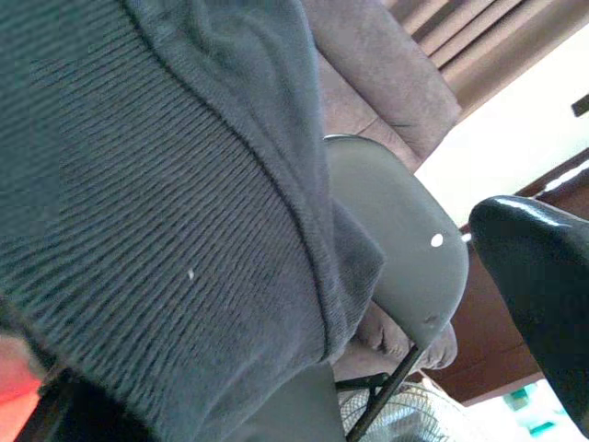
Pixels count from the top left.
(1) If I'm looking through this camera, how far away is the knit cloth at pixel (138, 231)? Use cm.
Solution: The depth is 5.8 centimetres.
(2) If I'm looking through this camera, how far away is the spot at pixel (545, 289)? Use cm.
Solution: The depth is 7.5 centimetres.
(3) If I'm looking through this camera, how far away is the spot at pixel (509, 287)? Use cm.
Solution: The depth is 8.5 centimetres.
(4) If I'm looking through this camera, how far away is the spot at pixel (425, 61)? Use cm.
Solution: The depth is 101.7 centimetres.
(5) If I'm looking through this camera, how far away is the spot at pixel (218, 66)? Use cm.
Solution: The depth is 7.3 centimetres.
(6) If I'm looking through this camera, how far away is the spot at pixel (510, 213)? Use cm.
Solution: The depth is 8.3 centimetres.
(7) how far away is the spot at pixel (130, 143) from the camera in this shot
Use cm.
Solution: About 6.1 centimetres from the camera.
